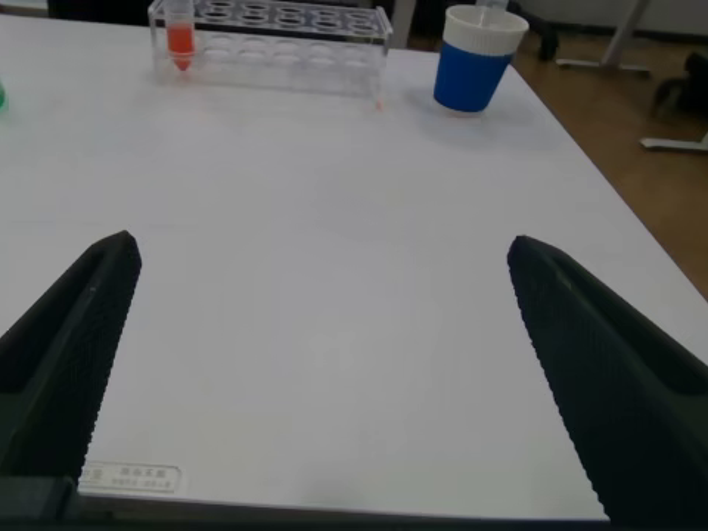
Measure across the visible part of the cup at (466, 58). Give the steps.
True span ~ 6.3 cm
Opposite edges: (441, 55), (507, 64)
Span in pixels = sqrt((507 - 441)**2 + (64 - 55)**2) = 67 px
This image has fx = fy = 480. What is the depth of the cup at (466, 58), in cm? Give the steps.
Distance = focal length * true span / span in pixels = 480 * 6.3 / 67 = 45.1 cm
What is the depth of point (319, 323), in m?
0.288
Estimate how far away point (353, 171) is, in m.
0.410
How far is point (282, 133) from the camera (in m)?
0.450
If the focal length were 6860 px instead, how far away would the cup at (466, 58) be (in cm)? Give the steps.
Distance = focal length * true span / span in pixels = 6860 * 6.3 / 67 = 645.0 cm
